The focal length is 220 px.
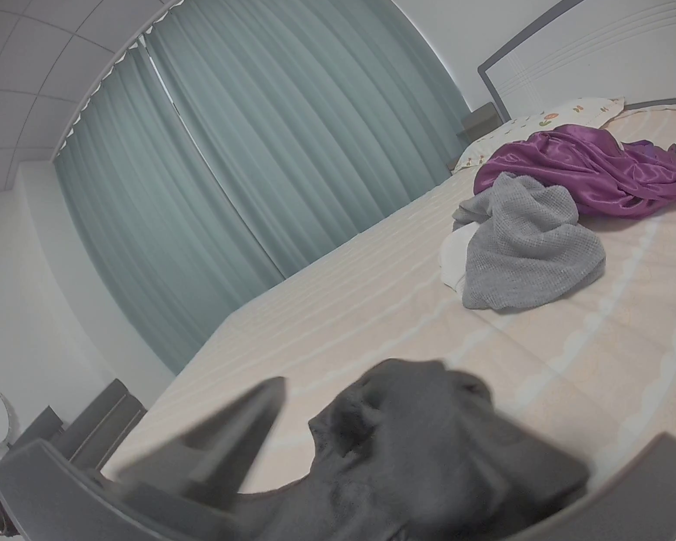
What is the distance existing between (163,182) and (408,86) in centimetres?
182.3

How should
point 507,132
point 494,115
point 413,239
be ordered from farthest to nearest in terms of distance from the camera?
point 494,115, point 507,132, point 413,239

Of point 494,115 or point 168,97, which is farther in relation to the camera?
point 168,97

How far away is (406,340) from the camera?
0.26 metres

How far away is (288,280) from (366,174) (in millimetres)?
802

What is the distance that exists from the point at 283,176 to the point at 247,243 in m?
0.50

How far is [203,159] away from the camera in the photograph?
1288 mm

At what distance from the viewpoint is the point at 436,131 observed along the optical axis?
1271 millimetres

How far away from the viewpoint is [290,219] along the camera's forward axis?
1.42 metres

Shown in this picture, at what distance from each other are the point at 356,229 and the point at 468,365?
1.30 m

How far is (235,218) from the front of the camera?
1.41 metres

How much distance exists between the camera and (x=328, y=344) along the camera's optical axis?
359mm

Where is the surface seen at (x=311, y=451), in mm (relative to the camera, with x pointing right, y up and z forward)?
(-28, -179, 188)

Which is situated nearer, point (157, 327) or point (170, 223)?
point (170, 223)

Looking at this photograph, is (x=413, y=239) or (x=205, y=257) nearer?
(x=413, y=239)

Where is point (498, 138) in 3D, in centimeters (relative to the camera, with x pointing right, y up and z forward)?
(61.9, 51.1, 67.1)

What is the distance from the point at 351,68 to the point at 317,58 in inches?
9.05

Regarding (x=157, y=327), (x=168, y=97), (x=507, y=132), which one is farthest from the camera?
(x=157, y=327)

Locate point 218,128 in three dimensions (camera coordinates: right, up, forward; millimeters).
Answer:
(-794, 927, 1227)

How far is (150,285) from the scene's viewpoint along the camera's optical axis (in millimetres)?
1576

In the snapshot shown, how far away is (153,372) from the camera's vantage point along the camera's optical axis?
5.540ft

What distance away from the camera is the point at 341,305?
466 mm

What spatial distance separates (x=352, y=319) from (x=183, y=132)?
1732 mm
